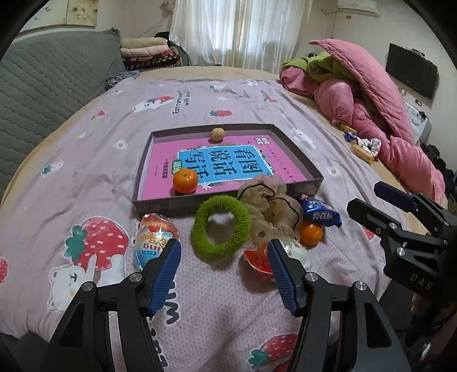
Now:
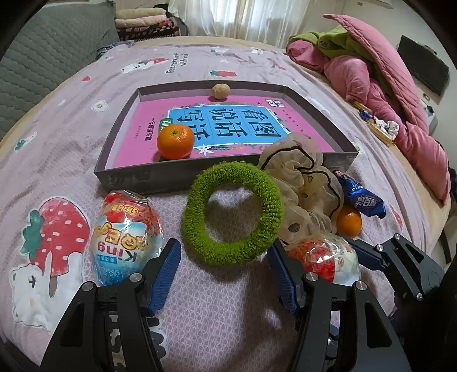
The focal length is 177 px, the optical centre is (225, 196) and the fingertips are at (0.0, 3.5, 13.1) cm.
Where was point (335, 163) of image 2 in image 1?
[303, 189]
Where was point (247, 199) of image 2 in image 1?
[233, 218]
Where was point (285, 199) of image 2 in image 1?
[256, 216]
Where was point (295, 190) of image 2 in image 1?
[263, 211]
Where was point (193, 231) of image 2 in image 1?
[198, 238]
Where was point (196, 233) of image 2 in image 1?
[200, 239]
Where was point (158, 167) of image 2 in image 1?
[174, 199]
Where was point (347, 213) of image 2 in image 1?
[308, 225]
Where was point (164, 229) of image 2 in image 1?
[180, 238]
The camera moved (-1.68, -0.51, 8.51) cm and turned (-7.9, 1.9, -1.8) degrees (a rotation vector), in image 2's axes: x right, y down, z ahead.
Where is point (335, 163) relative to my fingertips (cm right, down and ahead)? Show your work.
Same point in image 1: (303, 189)
Lens distortion: too large to triangulate
Depth by eye ≈ 18.5 cm
Right of the camera ≈ 13.6 cm
Down from the camera ≈ -4.0 cm
Offset = (right, down, depth) - fingertips = (13.6, -4.0, 18.5) - (0.0, 3.5, 13.1) = (13.6, -7.5, 5.4) cm
Between the fingers? no
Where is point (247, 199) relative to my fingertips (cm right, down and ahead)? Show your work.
Same point in image 1: (233, 218)
Lens distortion: small
With the camera's turn undone = (233, 218) rotated by (7.9, -1.9, 1.8) degrees = (227, 194)
Disparity in x = 227 - 247 = -20 px
Pixels from centre = 227 - 225 = 2 px
Depth = (focal length * move right - pixels from centre * move ahead) / disparity = (177 * (-1.68) - 2 * 8.51) / (-20) = (-297.36 - 17.02) / (-20) = -314.38 / (-20) = 15.7 cm
Right of the camera = (x - centre x) * depth / focal length = (247 - 225) * 15.7 / 177 = 2.0 cm
Down from the camera = (y - centre y) * depth / focal length = (199 - 196) * 15.7 / 177 = 0.3 cm
Offset = (right, down, depth) - fingertips = (2.0, 0.3, 15.7) - (0.0, 3.5, 13.1) = (2.0, -3.2, 2.6) cm
Between the fingers? no
